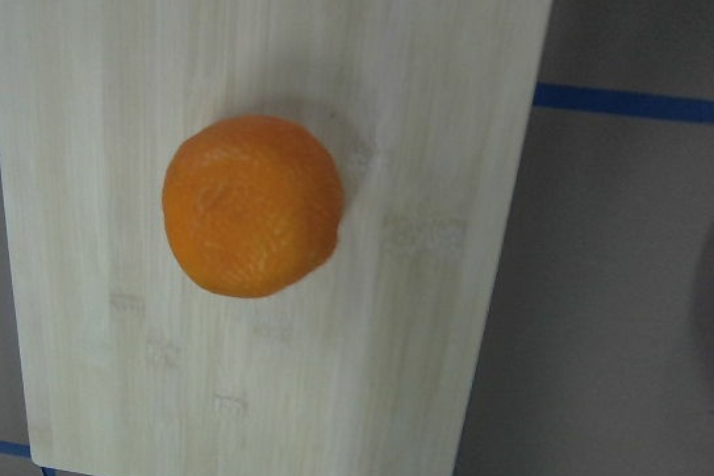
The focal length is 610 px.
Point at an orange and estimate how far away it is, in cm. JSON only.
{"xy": [254, 191], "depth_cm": 20.3}
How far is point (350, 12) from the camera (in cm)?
22.0
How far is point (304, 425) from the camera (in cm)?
29.2
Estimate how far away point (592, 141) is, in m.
0.268
